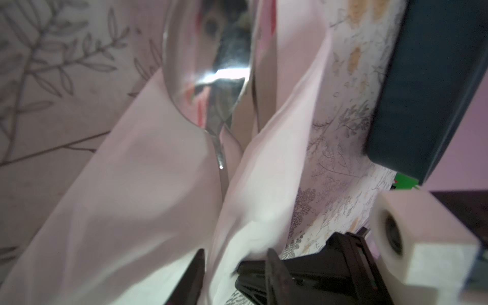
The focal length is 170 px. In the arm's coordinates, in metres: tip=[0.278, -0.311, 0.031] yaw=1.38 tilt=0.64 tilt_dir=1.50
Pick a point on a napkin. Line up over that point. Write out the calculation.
Napkin: pixel (137, 189)
Going straight down, the gripper lands at: (221, 240)
Gap right in the picture ≈ -0.036 m
Gap up in the picture ≈ 0.042 m
Picture right, in the arm's axes = (cos(yaw), sin(yaw)) = (cos(1.38), sin(1.38)) = (0.190, 0.982)
Picture up, in the arm's axes = (-sin(yaw), cos(yaw)) = (-0.982, 0.190)
Move = gap right × picture right + gap up × picture up = -0.036 × (0.190, 0.982) + 0.042 × (-0.982, 0.190) = (-0.048, -0.027) m
Goal = tip + move = (0.278, -0.311) + (-0.048, -0.027) = (0.230, -0.338) m
Length of the move = √((-0.048)² + (-0.027)²) = 0.055 m
Lined up before moving (within 0.02 m)? 0.055 ≥ 0.02, so no
